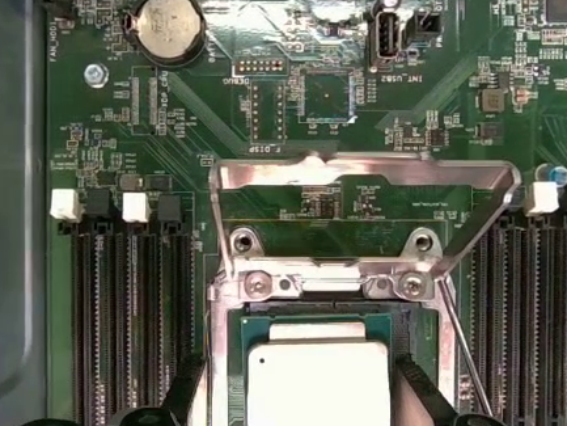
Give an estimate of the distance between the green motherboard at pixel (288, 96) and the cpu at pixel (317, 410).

approx. 9.5 cm

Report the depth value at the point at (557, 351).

approx. 16.2 cm

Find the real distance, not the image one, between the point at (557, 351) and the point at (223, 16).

approx. 14.7 cm

